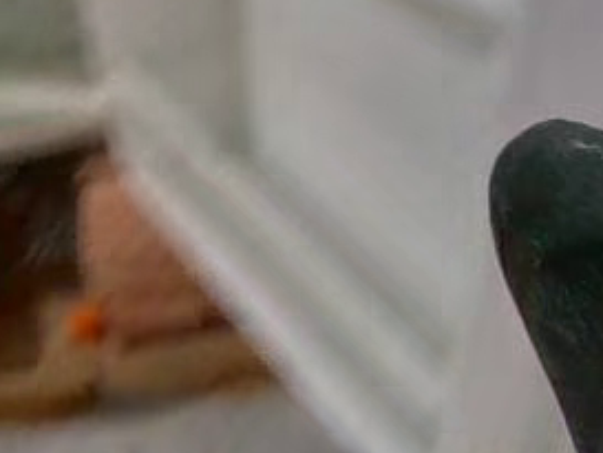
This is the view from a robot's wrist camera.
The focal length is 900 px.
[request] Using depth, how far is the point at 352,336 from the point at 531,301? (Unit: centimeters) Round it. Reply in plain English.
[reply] That's roughly 41 centimetres.
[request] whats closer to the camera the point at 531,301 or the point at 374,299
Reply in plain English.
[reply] The closer one is the point at 531,301.
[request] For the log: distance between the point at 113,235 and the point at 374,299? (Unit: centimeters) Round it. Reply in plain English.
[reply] ~34 centimetres
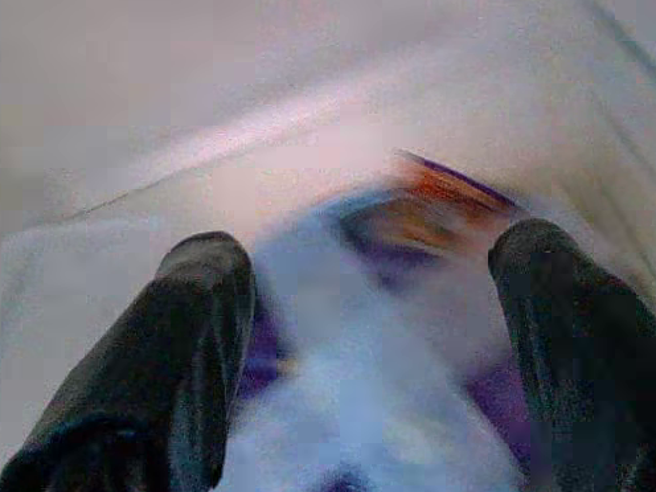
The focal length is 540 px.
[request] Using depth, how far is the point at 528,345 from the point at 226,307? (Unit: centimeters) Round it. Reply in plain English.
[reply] That's roughly 5 centimetres.
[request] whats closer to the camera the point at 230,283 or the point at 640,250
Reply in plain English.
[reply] The closer one is the point at 230,283.
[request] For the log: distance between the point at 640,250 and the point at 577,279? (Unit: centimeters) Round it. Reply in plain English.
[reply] ~25 centimetres
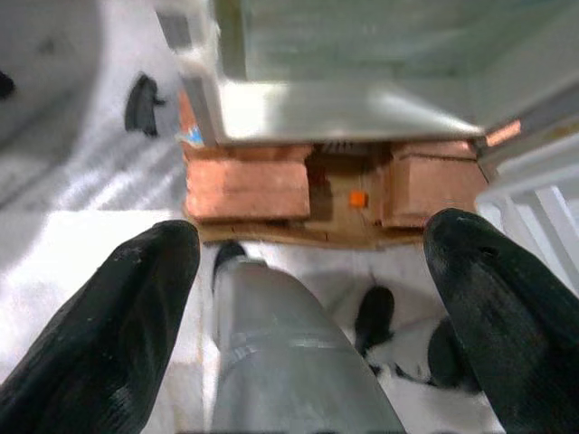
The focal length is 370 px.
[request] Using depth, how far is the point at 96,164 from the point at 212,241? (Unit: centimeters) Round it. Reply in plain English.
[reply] That's roughly 27 centimetres.
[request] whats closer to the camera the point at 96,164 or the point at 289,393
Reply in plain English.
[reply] The closer one is the point at 289,393.
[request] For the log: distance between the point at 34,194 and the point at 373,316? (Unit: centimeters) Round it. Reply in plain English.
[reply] ~68 centimetres
